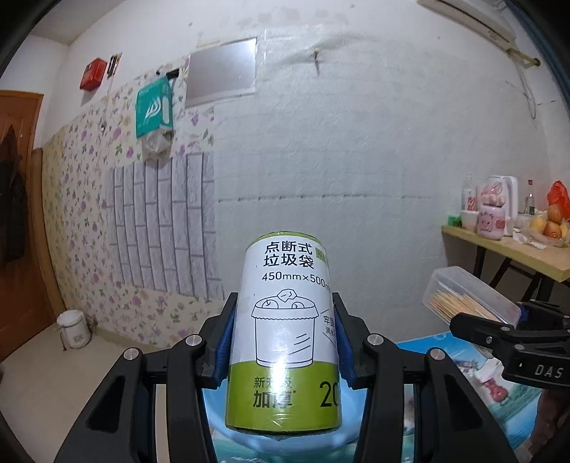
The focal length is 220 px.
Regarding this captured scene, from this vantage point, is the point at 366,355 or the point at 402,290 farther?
the point at 402,290

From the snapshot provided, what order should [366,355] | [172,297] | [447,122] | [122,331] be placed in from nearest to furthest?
[366,355]
[447,122]
[172,297]
[122,331]

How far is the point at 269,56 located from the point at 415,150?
676 millimetres

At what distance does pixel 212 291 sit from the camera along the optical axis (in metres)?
0.868

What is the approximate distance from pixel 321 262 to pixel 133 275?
1.122 m

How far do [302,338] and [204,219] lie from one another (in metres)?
0.804

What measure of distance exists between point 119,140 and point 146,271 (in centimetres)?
65.7

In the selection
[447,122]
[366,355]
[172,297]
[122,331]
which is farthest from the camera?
[122,331]

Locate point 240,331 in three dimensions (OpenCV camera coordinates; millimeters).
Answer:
(-17, 35, 79)

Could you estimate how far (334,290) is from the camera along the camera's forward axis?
32.20 inches

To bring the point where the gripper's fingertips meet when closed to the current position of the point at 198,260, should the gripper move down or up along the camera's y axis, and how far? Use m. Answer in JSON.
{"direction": "down", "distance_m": 0.041}

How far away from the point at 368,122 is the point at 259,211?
525 mm

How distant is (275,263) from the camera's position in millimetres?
97

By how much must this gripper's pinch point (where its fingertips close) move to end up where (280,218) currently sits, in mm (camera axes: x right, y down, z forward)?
(-16, -116, 647)

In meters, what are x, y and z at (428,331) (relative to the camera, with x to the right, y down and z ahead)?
(0.693, 0.429, 0.826)

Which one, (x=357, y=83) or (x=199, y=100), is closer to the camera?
(x=357, y=83)

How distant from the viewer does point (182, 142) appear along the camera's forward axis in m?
0.741

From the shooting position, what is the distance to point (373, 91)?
0.636 metres

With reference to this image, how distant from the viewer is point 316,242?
0.367 feet

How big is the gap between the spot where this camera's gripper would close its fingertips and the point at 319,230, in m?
0.660

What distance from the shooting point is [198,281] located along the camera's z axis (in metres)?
0.865

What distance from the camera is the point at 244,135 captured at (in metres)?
0.720

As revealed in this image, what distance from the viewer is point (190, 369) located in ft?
0.193

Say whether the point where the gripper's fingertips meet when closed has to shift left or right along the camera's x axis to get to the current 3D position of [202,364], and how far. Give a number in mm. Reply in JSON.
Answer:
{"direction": "left", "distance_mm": 29}

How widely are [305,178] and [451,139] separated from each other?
663 mm

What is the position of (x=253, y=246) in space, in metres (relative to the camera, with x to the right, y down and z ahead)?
(-0.016, 0.002, 0.112)

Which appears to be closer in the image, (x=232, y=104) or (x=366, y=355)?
(x=366, y=355)
